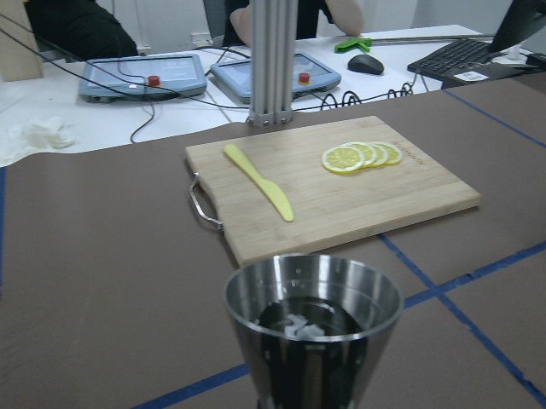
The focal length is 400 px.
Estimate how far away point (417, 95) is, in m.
0.791
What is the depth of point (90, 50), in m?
1.210
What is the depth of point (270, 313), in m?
0.127
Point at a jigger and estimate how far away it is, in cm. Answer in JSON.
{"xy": [313, 315], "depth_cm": 12.8}
